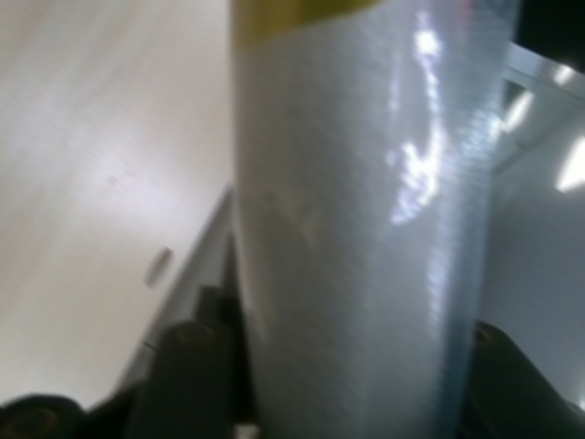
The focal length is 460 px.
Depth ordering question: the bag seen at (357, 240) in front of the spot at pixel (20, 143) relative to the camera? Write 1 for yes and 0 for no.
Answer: 1
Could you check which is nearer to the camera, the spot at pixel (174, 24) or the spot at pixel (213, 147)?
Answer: The spot at pixel (174, 24)
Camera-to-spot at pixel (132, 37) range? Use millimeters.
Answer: 268 mm
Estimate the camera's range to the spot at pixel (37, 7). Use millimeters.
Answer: 194 mm
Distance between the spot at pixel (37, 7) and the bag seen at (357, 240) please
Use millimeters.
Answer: 204 mm
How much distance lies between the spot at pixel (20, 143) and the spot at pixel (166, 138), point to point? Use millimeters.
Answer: 157 mm
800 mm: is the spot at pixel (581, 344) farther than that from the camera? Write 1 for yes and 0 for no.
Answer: 1
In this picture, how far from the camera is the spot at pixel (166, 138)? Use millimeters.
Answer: 373 mm
